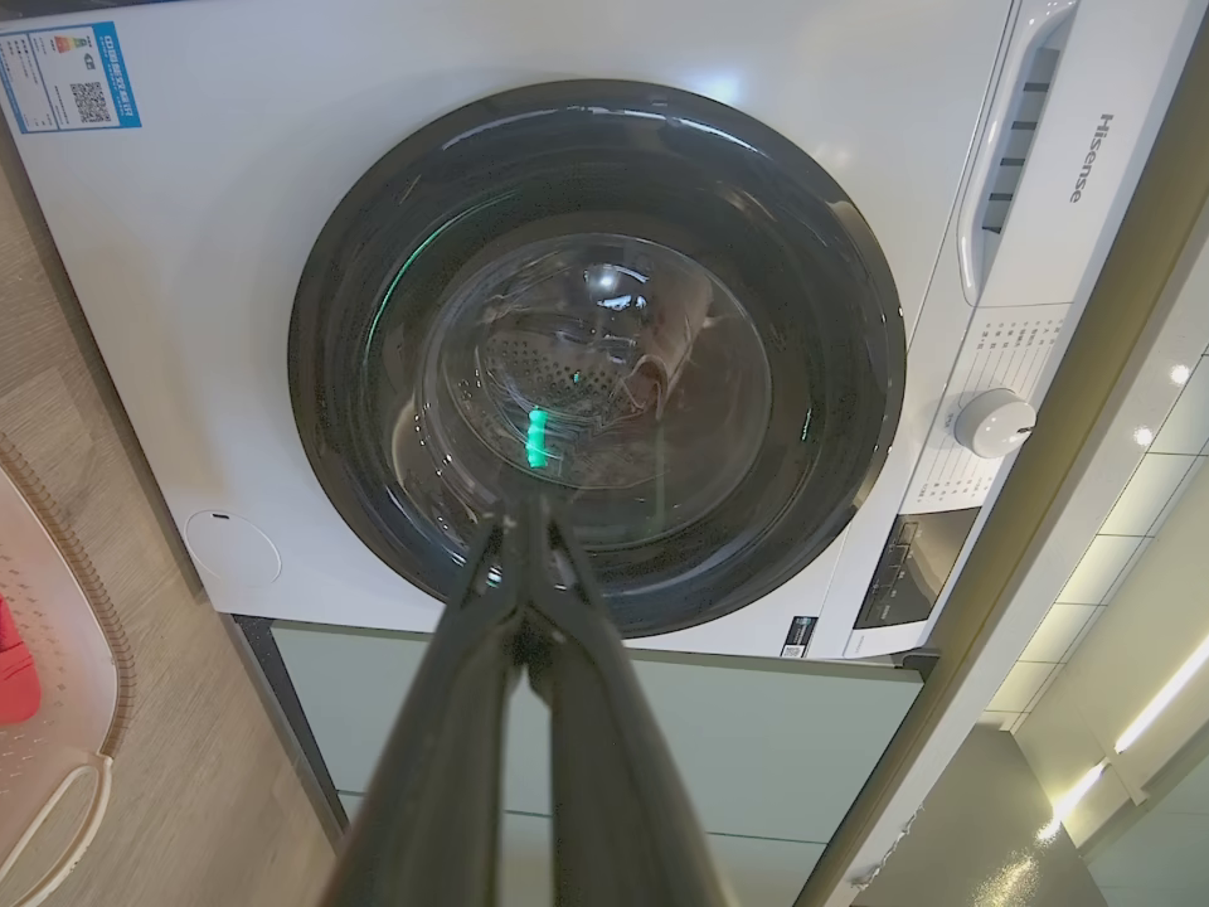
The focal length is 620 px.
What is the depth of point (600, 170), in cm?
40.0
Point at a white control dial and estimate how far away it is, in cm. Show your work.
Pixel: (991, 422)
Opposite edges: (972, 451), (1015, 394)
Span in pixels = sqrt((1015 - 972)**2 + (451 - 394)**2) = 71 px
True span ~ 5.6 cm
Distance = focal length * true span / span in pixels = 620 * 5.6 / 71 = 48.9 cm
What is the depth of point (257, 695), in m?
0.909
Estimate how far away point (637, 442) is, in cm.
55.0
